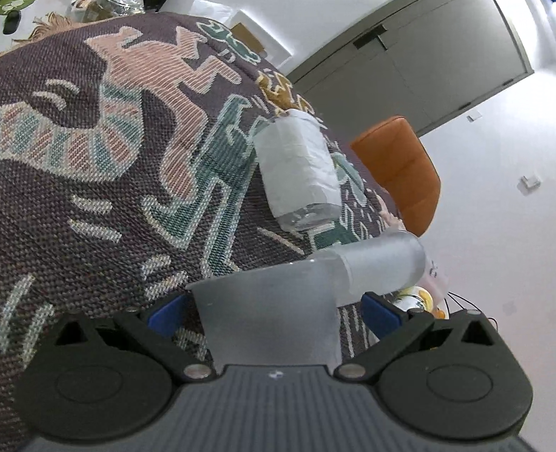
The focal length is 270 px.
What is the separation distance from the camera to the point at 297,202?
218 mm

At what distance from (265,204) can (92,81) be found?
0.193m

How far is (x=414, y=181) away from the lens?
846mm

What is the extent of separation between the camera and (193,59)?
10.26 inches

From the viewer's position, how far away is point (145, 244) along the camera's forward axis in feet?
0.473

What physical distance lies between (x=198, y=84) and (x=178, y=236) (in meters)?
0.180

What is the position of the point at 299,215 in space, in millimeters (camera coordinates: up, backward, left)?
(9, -224, -18)

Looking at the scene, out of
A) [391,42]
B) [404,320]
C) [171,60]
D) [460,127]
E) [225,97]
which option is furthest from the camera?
[460,127]

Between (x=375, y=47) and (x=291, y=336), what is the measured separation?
1.704m

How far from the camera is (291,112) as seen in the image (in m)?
0.222

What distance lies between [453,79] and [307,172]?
178.7cm

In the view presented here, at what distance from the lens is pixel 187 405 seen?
0.044 m

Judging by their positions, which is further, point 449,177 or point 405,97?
point 405,97

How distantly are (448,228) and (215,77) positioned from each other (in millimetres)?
1207

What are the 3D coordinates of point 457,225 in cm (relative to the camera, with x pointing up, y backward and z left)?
(0.7, -103.5, -84.8)

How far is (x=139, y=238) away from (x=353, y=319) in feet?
0.779

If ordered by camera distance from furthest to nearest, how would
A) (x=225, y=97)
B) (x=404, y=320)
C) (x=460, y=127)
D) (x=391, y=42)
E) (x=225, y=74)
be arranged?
(x=460, y=127) > (x=391, y=42) > (x=225, y=74) > (x=225, y=97) > (x=404, y=320)

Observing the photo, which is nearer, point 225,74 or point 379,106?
point 225,74

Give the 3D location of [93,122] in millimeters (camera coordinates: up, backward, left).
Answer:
(73, -140, 128)

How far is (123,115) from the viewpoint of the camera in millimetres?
161

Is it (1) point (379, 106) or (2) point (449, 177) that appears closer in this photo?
(2) point (449, 177)

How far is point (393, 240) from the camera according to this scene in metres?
0.291

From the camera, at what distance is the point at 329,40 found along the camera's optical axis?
4.179 ft
